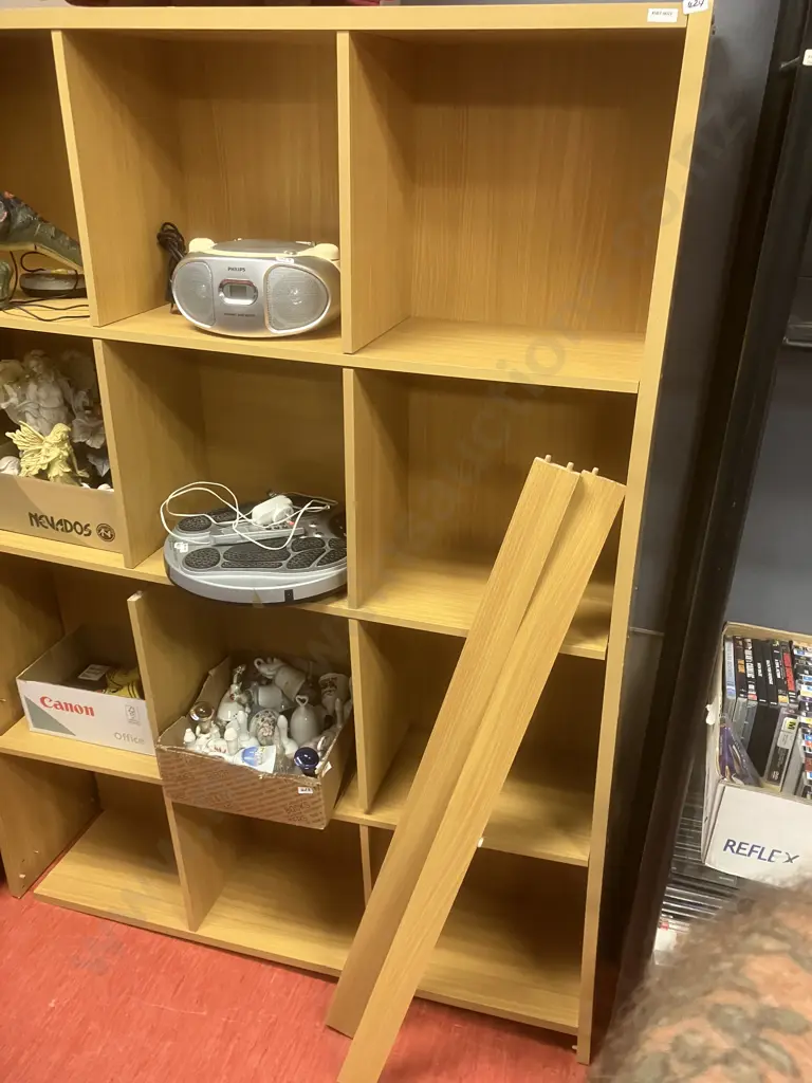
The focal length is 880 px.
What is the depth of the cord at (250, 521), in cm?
155.9
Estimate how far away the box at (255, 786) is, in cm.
168.9
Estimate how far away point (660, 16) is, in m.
0.983
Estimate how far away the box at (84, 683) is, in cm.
194.6
